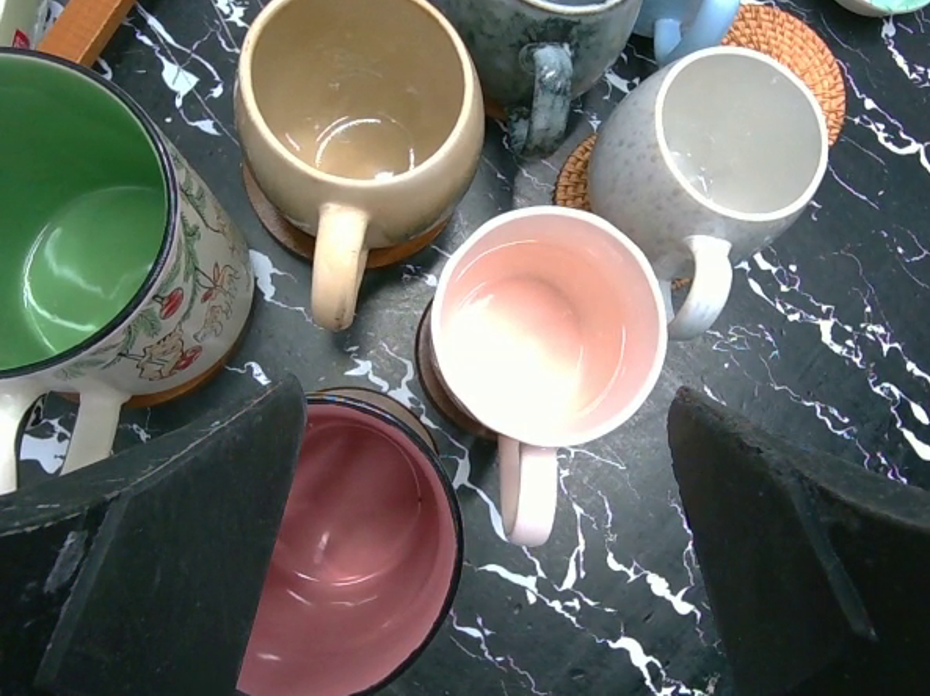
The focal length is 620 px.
left or right to line up w/ the brown coaster near (298,248)? Left
L/R offset to the pale mug near (709,159) from the tips in m? 0.110 m right
Along the direction of approach, how far does the pale mug near (709,159) lie ahead of the tips in m? Around 0.179 m
